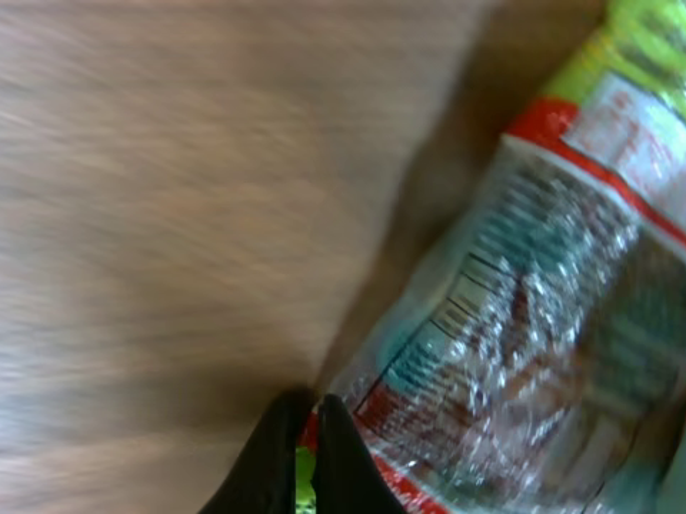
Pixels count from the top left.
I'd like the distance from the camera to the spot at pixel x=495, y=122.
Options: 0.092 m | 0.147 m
0.092 m
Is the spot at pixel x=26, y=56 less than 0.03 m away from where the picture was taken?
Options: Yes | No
No
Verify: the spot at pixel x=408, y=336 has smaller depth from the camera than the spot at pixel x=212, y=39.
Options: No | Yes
No
